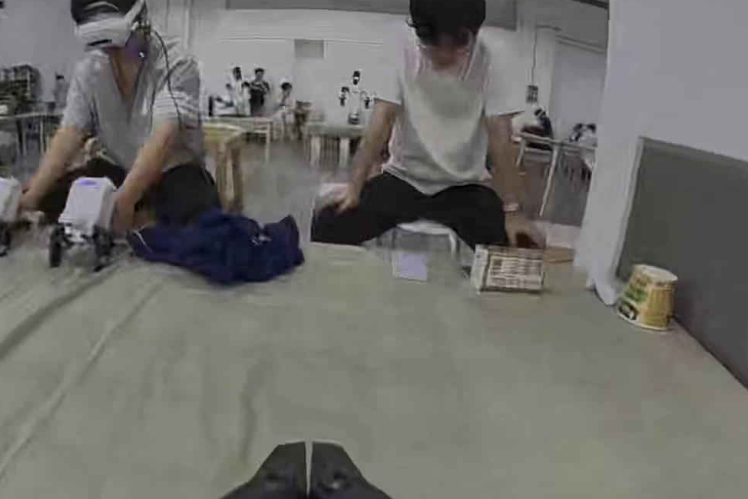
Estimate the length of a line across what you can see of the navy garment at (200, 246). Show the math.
Physical size ~ 37.1 cm
Opposite edges: (130, 246), (299, 246)
Size in pixels = 299 - 130 = 169 px
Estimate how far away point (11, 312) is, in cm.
63.7
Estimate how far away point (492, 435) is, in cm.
45.6
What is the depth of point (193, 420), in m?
0.459
